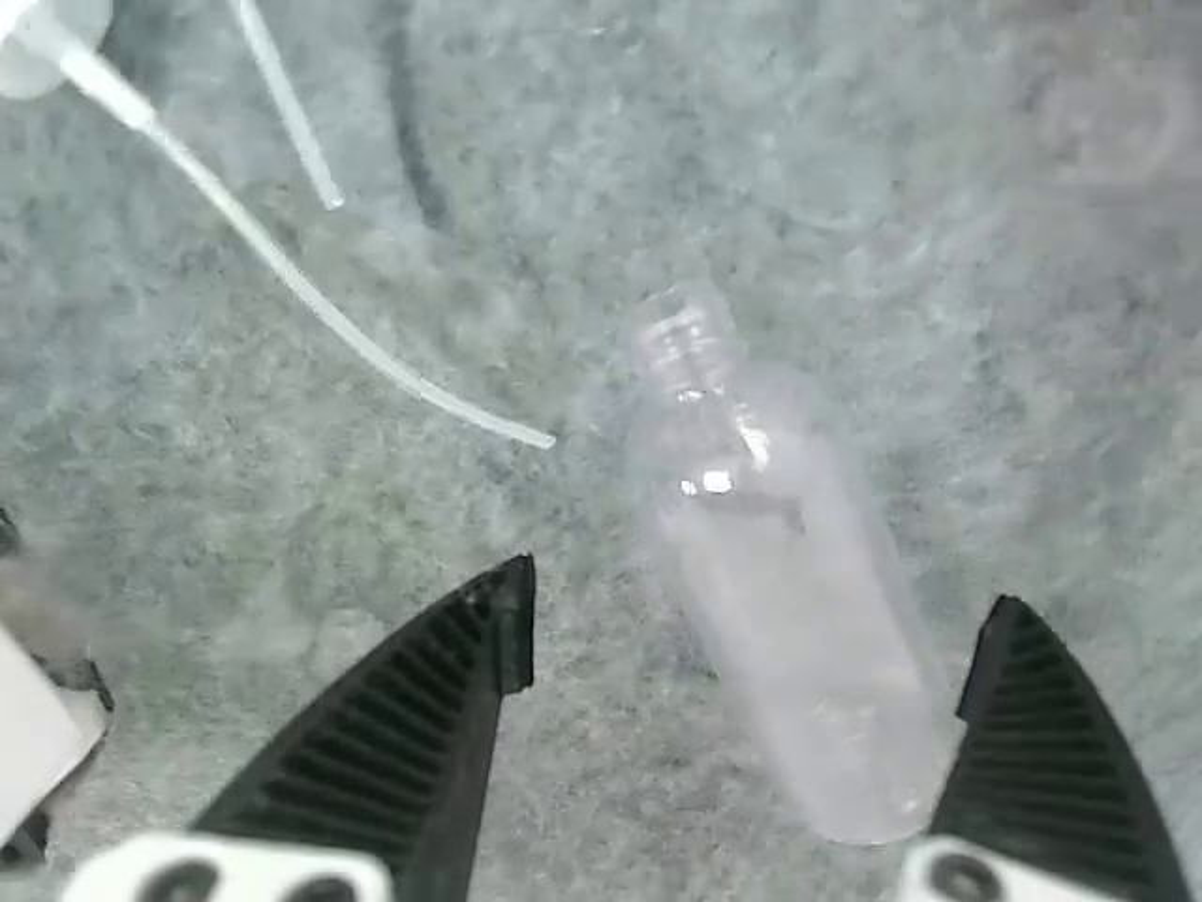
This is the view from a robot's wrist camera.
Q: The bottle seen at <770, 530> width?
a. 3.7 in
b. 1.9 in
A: b. 1.9 in
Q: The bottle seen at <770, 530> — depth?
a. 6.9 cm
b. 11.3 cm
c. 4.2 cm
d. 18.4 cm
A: d. 18.4 cm
